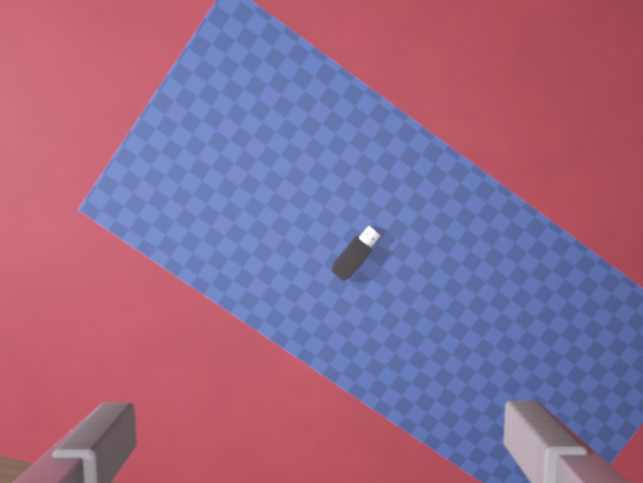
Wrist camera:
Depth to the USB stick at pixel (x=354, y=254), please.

357 millimetres.

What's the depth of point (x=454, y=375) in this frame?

378 millimetres.

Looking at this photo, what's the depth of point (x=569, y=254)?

368 millimetres.

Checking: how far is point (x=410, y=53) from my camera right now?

350 millimetres.

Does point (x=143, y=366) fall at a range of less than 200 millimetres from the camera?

No.

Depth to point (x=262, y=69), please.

349 millimetres.

